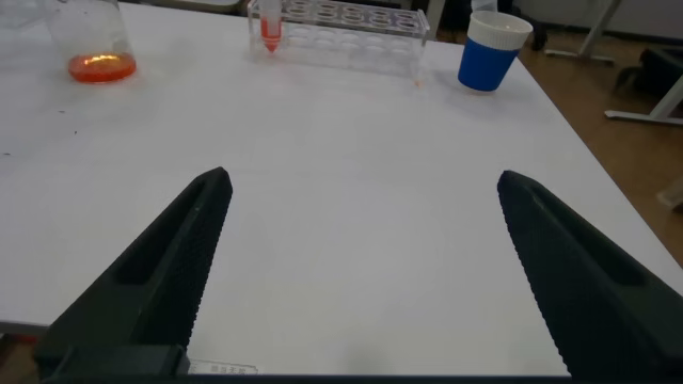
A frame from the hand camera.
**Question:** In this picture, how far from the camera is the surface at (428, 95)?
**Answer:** It's 47.6 centimeters away.

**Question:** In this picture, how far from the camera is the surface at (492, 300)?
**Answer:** It's 25.5 centimeters away.

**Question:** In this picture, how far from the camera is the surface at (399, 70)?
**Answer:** It's 51.0 centimeters away.

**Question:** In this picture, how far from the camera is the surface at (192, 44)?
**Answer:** It's 52.3 centimeters away.

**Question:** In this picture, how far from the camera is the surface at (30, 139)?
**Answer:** It's 33.3 centimeters away.

